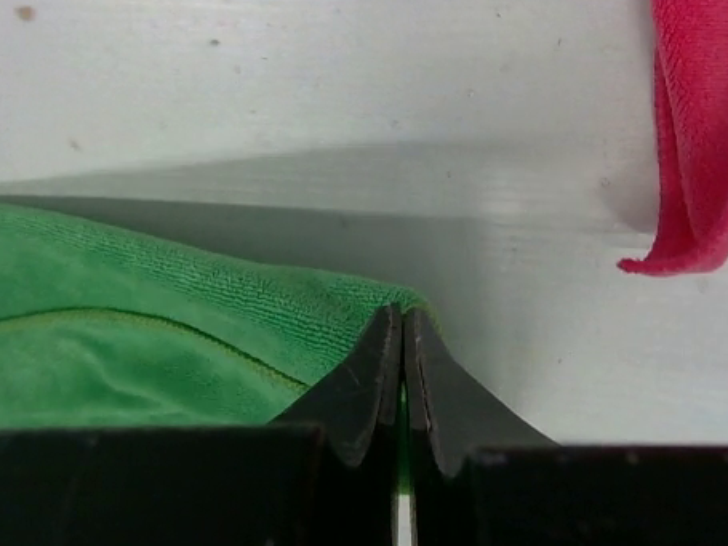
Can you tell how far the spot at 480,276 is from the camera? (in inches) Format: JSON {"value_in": 8.7}
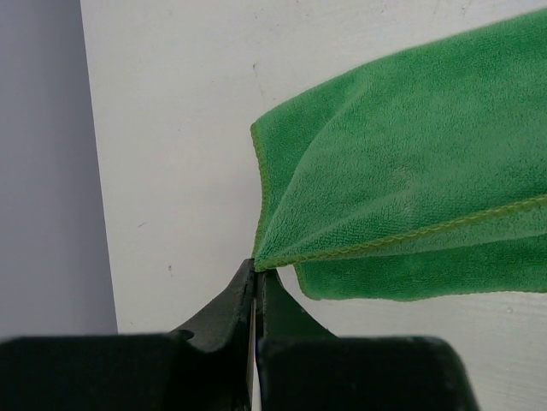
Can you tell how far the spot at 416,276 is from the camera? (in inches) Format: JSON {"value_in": 8.0}
